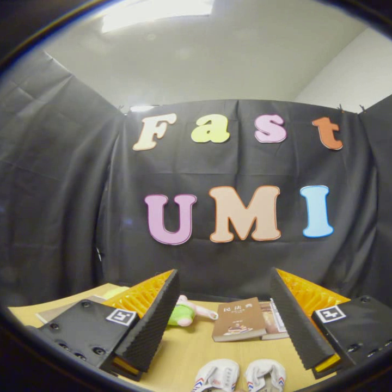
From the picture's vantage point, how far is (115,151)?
1.15 meters

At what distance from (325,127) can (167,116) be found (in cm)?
110.2

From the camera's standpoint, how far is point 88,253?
0.87m

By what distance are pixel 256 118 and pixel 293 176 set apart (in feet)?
1.65

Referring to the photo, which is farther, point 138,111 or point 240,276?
point 138,111

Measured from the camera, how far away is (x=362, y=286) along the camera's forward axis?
1.639ft

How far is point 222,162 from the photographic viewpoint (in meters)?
0.99

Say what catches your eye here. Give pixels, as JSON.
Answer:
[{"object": "small white fabric shoes", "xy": [219, 373]}, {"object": "pale wooden bench", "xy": [191, 348]}]

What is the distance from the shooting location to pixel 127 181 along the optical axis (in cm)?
109.9

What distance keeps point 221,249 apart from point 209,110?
1.02m

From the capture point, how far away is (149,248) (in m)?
0.97

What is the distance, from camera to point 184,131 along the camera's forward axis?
1.11 m

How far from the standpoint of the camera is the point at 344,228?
67.1cm

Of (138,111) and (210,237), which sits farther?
(138,111)

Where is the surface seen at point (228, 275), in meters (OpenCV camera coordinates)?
(0.154, 0.473, 0.834)

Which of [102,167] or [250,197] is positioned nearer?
[250,197]

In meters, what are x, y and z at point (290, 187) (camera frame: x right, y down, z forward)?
(0.492, -0.059, 0.846)

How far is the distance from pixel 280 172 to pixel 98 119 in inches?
48.88
